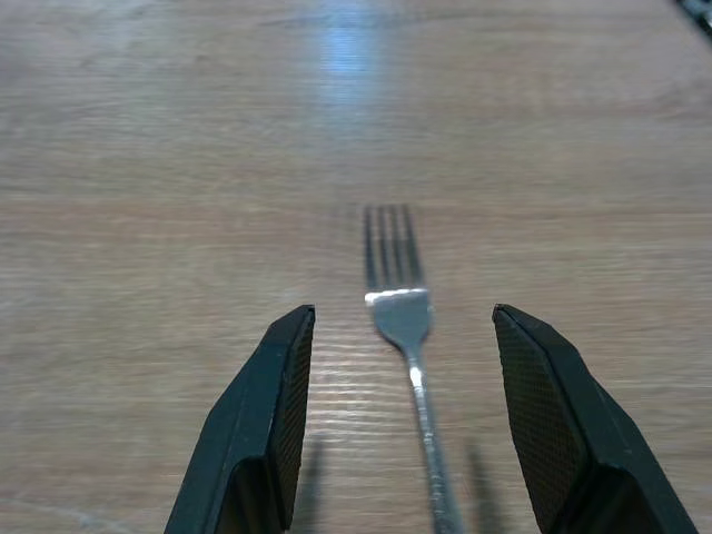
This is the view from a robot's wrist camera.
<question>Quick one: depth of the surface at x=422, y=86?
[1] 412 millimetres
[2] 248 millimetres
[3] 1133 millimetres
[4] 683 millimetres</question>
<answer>2</answer>
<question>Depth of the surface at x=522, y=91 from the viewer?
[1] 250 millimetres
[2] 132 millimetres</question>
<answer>1</answer>
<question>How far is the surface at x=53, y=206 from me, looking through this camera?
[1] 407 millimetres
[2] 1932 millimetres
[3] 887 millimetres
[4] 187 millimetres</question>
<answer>4</answer>
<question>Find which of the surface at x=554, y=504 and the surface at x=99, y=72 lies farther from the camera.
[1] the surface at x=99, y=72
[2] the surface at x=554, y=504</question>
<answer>1</answer>
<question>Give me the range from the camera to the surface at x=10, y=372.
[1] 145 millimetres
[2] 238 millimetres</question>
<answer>1</answer>
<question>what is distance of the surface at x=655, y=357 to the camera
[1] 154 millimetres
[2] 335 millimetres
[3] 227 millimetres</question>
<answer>1</answer>
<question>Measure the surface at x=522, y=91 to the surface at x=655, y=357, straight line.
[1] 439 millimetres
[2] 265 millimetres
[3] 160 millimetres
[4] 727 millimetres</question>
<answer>3</answer>
